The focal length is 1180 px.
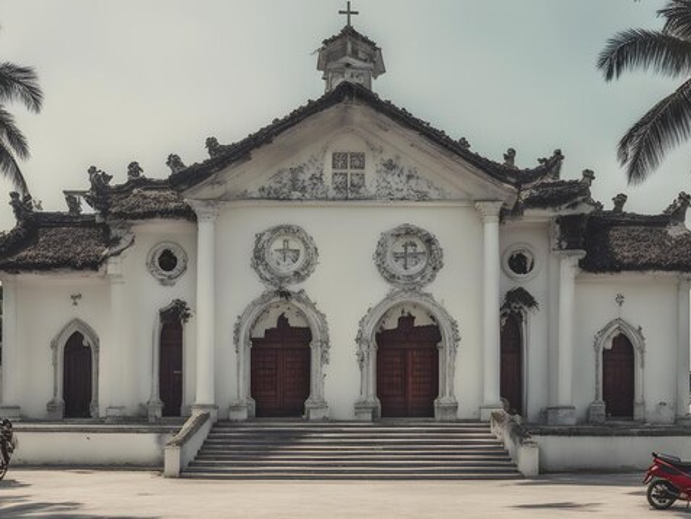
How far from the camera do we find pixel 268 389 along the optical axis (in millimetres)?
31065

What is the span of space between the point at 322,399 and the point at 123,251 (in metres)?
6.63

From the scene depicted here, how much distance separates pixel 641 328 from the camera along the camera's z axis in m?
32.6

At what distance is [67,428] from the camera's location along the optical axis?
28564 mm

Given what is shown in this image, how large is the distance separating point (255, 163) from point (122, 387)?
7.07 meters

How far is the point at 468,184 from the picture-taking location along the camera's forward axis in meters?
30.5

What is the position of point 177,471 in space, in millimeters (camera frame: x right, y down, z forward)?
(-3693, 4664, 25898)

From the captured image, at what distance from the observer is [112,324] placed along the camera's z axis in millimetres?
31755

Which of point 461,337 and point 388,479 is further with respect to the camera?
point 461,337

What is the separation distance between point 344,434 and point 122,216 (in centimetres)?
825

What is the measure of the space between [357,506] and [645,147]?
13134mm

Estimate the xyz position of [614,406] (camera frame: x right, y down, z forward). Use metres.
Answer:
(7.47, 4.07, 32.74)

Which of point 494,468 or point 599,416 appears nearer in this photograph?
point 494,468

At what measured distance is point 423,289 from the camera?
30.6 m

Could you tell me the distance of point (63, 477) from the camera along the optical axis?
26.4 m

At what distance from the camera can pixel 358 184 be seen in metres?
30.7

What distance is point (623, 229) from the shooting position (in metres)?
33.4

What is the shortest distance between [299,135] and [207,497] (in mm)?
11373

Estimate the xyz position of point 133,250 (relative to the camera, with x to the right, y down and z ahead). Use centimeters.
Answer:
(-570, -25, 3173)

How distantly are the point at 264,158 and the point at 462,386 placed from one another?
7.78 meters

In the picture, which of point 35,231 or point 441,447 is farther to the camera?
point 35,231
